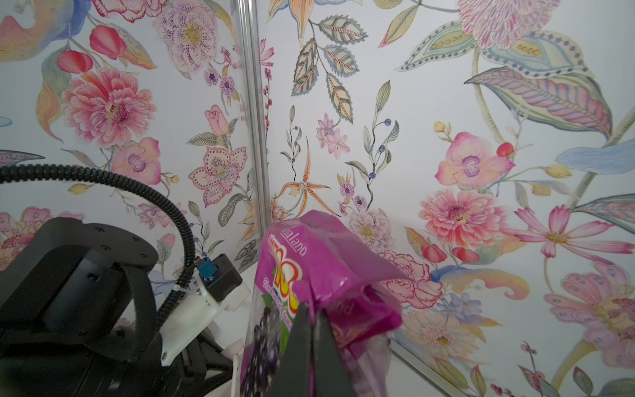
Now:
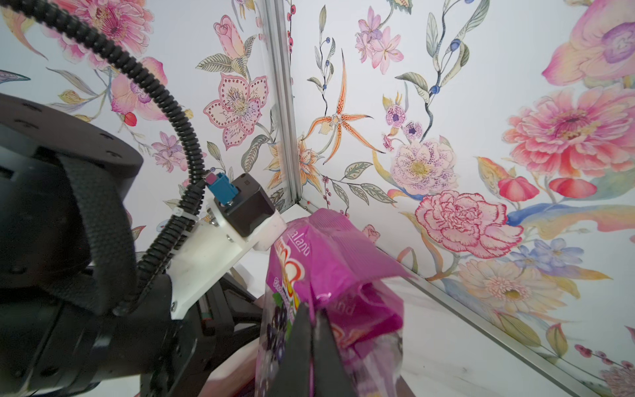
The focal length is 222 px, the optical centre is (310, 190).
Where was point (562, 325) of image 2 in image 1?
[479, 367]
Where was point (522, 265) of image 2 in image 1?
[445, 314]
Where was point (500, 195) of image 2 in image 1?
[424, 257]
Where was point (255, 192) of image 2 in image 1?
[229, 270]
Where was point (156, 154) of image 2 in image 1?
[141, 213]
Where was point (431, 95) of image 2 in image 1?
[370, 179]
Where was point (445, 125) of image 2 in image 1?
[381, 201]
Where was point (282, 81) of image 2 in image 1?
[259, 150]
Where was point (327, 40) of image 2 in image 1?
[296, 128]
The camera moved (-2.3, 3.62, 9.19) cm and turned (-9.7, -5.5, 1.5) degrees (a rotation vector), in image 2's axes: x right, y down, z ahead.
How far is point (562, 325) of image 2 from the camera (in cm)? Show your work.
Match in image 1: (479, 367)
Lens distortion: small, but non-square pixels can throw off triangulation
Depth ≈ 35.8 cm
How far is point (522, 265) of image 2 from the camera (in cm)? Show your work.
Match in image 1: (445, 314)
Lens distortion: small, but non-square pixels can throw off triangulation
Depth ≈ 36.6 cm
